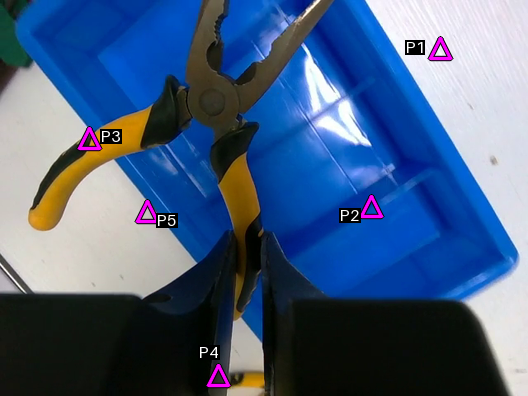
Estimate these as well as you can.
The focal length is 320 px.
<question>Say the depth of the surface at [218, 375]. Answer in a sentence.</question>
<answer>That's 6.9 cm.</answer>
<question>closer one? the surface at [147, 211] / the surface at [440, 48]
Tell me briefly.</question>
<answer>Looks like the surface at [440, 48].</answer>
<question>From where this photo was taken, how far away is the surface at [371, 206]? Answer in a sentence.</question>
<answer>It's 30.5 cm away.</answer>
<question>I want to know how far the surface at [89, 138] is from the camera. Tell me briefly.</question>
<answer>Around 12.0 cm.</answer>
